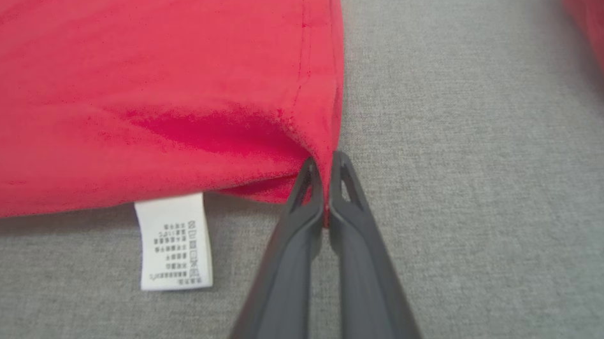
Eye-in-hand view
grip width for the care label at (174, 240) ... 2.4 centimeters
farther from camera (the garment at (104, 71) vs the care label at (174, 240)) ... the garment
